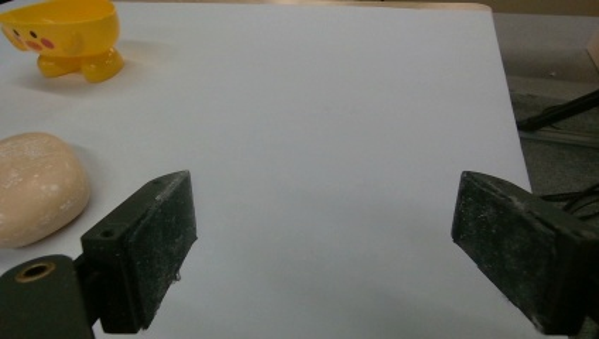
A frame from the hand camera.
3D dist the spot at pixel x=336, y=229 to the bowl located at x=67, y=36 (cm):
27.8
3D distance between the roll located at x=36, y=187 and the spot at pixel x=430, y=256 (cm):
19.7
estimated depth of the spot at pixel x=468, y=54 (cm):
26.9
